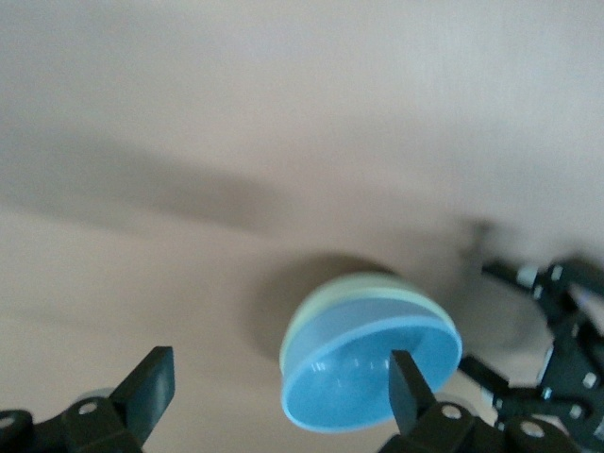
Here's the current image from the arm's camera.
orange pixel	Not in the image.
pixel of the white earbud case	White earbud case not visible.
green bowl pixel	(349, 288)
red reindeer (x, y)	Not in view.
